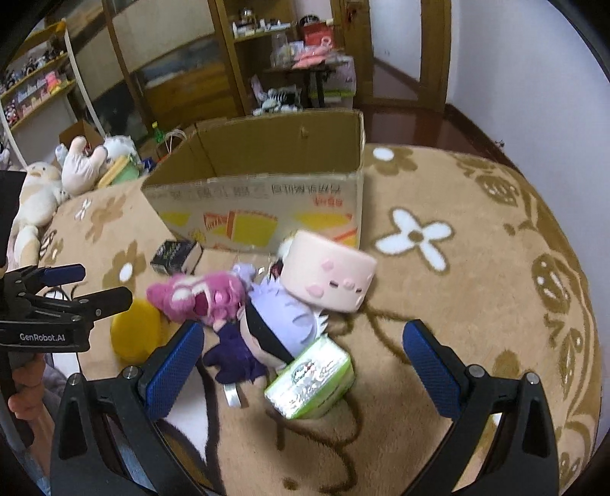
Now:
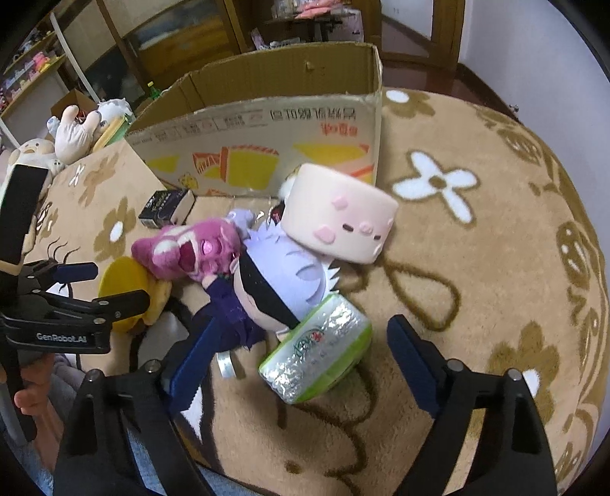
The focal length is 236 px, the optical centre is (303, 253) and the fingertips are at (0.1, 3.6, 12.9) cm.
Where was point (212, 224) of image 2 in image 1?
[221, 278]
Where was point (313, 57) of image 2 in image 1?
[307, 124]
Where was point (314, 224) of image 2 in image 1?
[306, 282]
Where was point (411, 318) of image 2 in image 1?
[390, 354]
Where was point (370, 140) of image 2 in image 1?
[353, 209]
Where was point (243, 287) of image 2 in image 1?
[248, 330]
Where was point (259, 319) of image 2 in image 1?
[261, 357]
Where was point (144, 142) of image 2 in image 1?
[160, 197]
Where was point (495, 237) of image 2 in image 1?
[467, 280]
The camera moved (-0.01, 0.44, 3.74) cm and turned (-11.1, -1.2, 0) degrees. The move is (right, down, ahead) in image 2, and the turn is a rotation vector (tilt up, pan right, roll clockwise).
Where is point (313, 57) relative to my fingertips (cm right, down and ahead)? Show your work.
Match in image 1: (307, 124)
Lens distortion: too large to triangulate
Depth ≈ 19.3 cm
Right of the camera ≈ 1.0 cm
Down from the camera ≈ -21.7 cm
From the fingertips = (right, down, depth) - fingertips = (1.0, -21.7, 19.3) - (0.1, 3.6, 12.9) = (0.9, -25.3, 6.4) cm
Between the fingers? no
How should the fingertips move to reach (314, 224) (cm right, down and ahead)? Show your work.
Match in image 1: (306, 282)
Lens distortion: small
Corrected for the turn = (306, 282) rotated by (11.1, 1.2, 0) degrees = (311, 236)
Disparity in y = 236 - 224 = 12 px
Pixels from centre = 236 - 253 = -17 px
Depth = (focal length · move down - pixels from centre · move ahead) / disparity = (236 · 0.44 - (-17) · 3.74) / 12 = (103.84 - (-63.58)) / 12 = 167.42 / 12 = 14.0 cm
Right of the camera = (x - centre x) · depth / focal length = (314 - 303) · 14.0 / 236 = 0.7 cm
Down from the camera = (y - centre y) · depth / focal length = (224 - 253) · 14.0 / 236 = -1.7 cm
From the fingertips = (right, down, depth) - fingertips = (0.7, -1.7, 14.0) - (0.1, 3.6, 12.9) = (0.6, -5.3, 1.1) cm
Between the fingers? no
